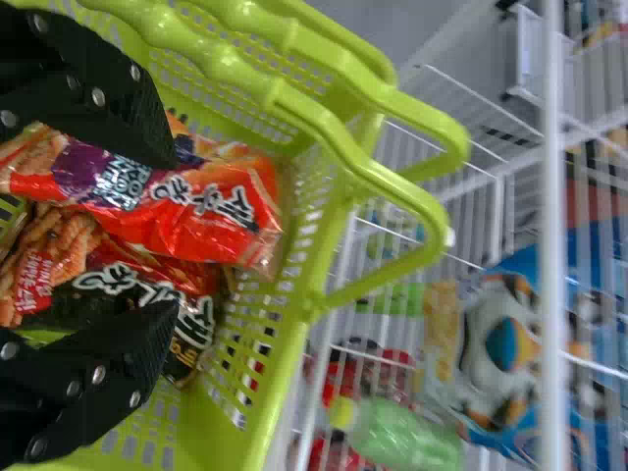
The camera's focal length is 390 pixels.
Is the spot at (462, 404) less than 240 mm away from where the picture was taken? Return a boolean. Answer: False
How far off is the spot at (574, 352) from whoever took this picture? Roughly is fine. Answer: Roughly 358 mm.
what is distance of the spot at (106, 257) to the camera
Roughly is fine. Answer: Roughly 299 mm.
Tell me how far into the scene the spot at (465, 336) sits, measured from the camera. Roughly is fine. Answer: Roughly 432 mm.
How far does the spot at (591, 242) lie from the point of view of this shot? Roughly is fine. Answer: Roughly 377 mm.
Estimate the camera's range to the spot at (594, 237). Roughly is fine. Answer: Roughly 377 mm.
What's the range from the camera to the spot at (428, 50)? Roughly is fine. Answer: Roughly 480 mm.
